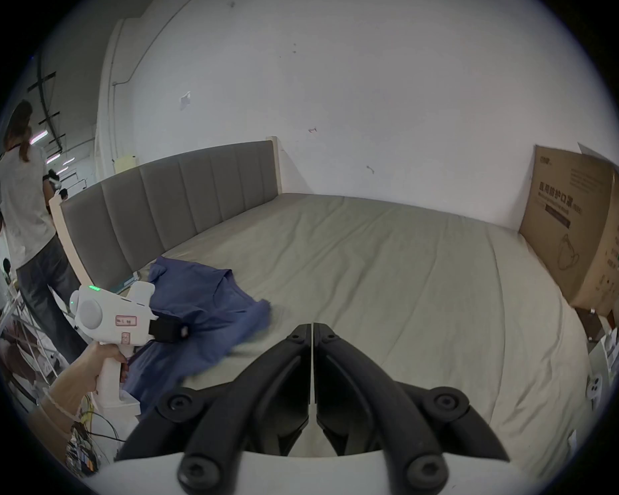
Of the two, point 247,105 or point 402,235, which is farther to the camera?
point 247,105

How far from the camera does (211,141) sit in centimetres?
131.8

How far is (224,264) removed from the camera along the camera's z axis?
51.5 cm

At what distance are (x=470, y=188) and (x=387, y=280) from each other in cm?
77.6

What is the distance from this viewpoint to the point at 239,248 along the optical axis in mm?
586

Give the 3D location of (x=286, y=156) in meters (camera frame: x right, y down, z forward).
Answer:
(-0.145, -0.574, 1.105)

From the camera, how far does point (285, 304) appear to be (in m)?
0.370

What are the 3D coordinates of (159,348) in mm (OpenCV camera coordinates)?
(-276, 185, 241)

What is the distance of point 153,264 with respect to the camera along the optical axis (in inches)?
19.52

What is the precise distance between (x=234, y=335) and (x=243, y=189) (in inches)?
31.49

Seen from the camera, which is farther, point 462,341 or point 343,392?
point 462,341

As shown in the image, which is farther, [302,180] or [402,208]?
[302,180]

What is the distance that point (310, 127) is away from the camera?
94.4 centimetres

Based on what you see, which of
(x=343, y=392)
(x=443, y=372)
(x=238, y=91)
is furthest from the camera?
(x=238, y=91)

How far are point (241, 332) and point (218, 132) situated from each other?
1.568 meters

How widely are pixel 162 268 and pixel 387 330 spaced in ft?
2.096

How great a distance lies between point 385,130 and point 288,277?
0.850 meters

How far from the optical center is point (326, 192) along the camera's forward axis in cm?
109.6

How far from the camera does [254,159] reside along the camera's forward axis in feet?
3.082

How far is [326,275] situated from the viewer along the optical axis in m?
0.444

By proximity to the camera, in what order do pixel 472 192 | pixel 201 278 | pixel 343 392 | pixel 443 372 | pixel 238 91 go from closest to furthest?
pixel 343 392 < pixel 443 372 < pixel 201 278 < pixel 472 192 < pixel 238 91

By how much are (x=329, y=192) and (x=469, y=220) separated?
2.591 feet

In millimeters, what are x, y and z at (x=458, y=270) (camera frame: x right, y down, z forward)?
(404, 62, 409)
